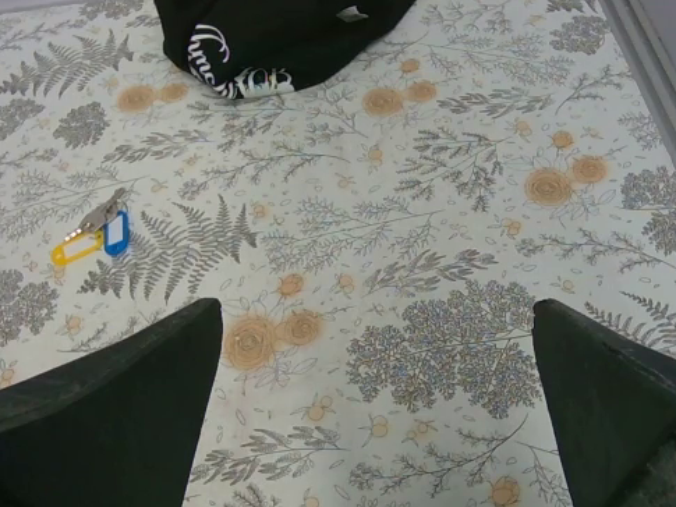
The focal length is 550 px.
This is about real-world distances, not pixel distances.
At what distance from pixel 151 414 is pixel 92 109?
0.56 metres

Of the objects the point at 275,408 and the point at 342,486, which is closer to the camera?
the point at 342,486

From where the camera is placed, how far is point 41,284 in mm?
486

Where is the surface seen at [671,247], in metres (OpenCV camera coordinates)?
(0.264, -0.005, 0.412)

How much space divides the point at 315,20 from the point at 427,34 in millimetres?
120

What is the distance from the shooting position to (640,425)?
0.09 m

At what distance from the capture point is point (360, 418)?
388mm

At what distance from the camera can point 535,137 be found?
0.48m

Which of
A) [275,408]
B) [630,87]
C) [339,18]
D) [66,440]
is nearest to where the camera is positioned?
[66,440]

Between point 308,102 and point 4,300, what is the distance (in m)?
0.32

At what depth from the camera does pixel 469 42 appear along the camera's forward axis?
553mm

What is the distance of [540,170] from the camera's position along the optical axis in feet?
1.52

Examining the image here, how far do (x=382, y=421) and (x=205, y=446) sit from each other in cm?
12.8

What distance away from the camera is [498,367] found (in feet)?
1.28

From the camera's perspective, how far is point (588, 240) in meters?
0.43

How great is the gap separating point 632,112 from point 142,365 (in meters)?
0.51

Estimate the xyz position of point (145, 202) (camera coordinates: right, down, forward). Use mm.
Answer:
(-176, -47, 513)

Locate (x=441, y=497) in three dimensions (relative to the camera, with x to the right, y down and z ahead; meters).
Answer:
(0.068, 0.161, 0.355)

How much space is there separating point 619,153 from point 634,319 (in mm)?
157

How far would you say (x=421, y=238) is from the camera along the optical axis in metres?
0.45

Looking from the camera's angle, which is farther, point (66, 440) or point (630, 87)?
point (630, 87)

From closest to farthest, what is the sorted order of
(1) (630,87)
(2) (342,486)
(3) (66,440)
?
(3) (66,440)
(2) (342,486)
(1) (630,87)
